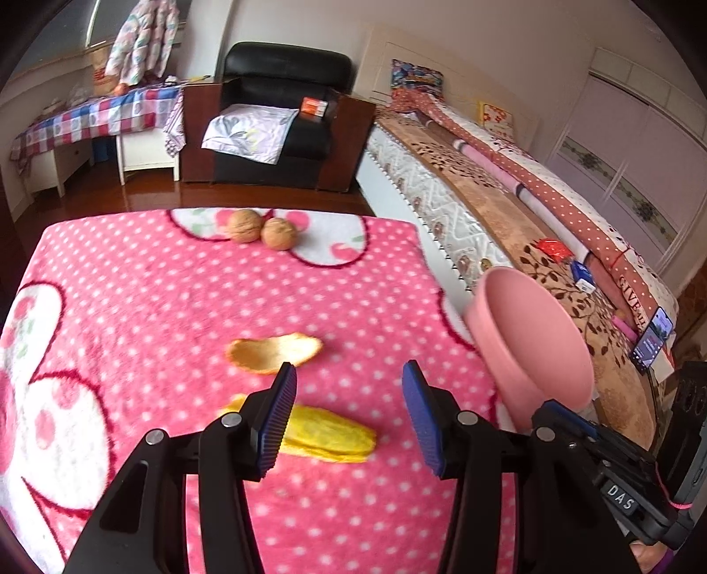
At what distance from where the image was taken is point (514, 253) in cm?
51.4

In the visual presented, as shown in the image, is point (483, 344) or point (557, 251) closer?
point (483, 344)

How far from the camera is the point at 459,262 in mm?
699

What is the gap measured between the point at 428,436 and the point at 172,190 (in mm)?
1484

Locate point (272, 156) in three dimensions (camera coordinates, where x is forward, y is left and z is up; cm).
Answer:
(108.5, 36.0, 65.7)

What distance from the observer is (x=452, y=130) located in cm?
100.5

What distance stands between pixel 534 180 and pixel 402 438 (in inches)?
33.53

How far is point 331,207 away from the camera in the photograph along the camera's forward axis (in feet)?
4.253

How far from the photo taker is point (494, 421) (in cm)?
20.1

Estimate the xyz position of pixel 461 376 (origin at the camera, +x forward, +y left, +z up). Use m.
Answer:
(0.230, -0.101, -0.071)

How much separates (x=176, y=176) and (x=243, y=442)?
59.99 inches

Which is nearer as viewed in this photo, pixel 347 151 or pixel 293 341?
pixel 293 341

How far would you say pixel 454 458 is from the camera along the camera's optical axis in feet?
0.213

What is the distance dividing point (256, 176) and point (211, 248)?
1.134 meters

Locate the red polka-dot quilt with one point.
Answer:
[632,301]

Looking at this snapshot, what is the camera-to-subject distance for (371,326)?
246 mm

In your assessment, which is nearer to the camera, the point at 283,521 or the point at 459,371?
the point at 283,521

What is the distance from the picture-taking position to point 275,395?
0.091 meters
